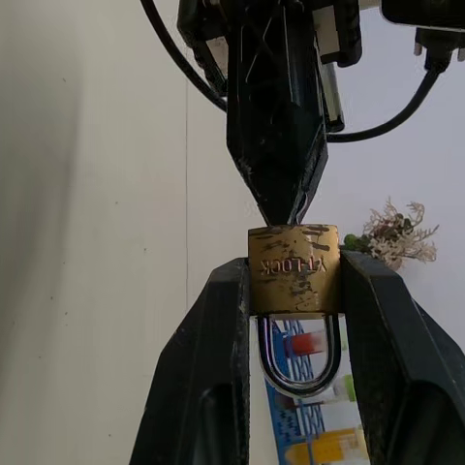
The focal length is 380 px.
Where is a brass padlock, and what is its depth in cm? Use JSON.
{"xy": [294, 268], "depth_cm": 9.3}
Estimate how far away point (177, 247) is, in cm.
38.0
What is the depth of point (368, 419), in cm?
7.3
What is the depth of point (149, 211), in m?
0.34
